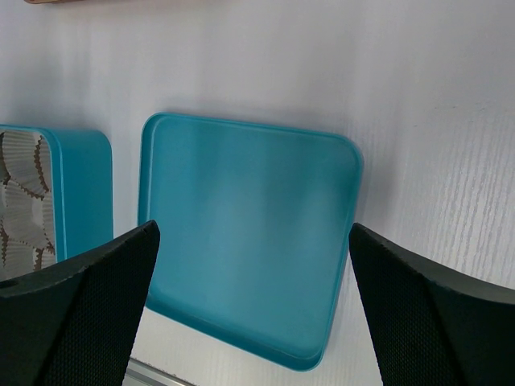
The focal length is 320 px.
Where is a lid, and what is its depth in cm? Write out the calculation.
Position in the image: (251, 203)
Endpoints: (223, 340), (256, 124)
Size in pixels = √((256 - 223)² + (340 - 124)²) = 219 px
True size ≈ 18.7 cm
Depth = focal length · true size / size in pixels = 320 · 18.7 / 219 = 27.3 cm
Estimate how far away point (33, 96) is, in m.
0.34
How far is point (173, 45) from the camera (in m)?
0.26
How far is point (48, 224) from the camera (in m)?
0.31
